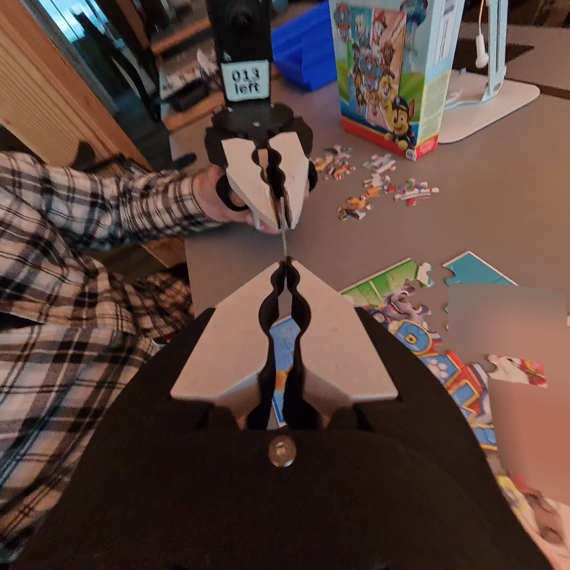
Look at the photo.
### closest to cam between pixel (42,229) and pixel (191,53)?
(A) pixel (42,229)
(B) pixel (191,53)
A

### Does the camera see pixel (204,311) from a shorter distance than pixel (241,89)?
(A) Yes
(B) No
A

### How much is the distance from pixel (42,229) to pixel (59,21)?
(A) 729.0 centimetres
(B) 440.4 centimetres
A

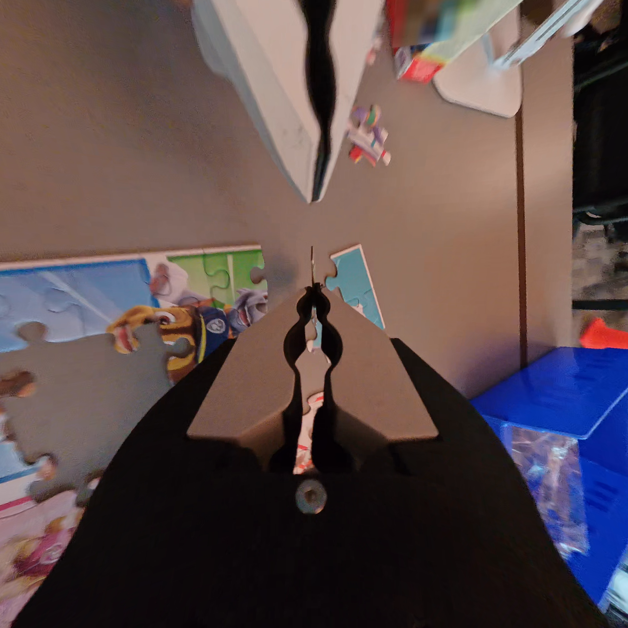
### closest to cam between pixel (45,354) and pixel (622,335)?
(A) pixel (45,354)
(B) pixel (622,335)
A

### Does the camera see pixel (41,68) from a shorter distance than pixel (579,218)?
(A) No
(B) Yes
B

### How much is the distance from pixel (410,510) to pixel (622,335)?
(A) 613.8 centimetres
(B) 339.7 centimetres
B

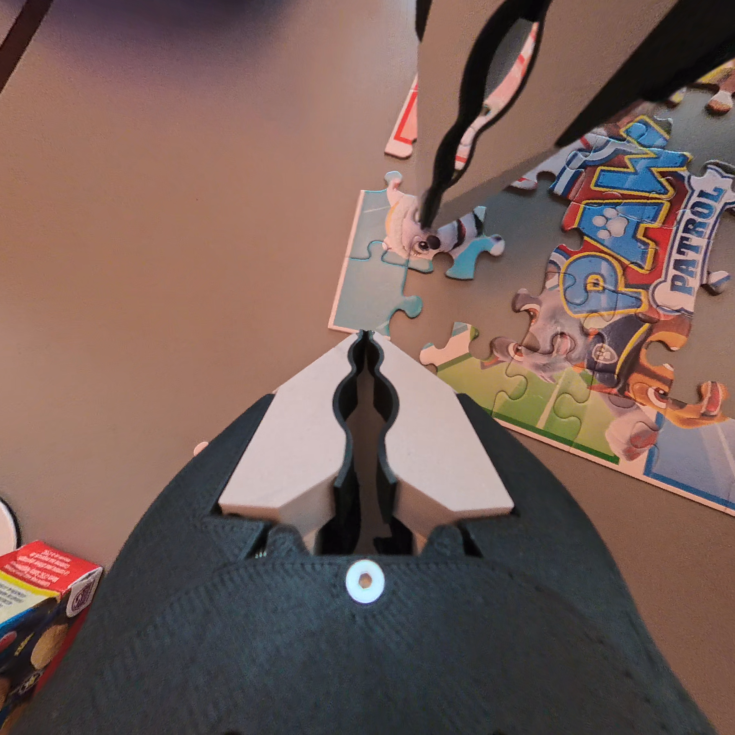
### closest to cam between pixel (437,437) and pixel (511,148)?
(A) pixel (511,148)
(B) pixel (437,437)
B

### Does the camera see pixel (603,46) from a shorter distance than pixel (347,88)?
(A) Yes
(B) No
A

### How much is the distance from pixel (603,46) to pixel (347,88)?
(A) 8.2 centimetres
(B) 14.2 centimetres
B

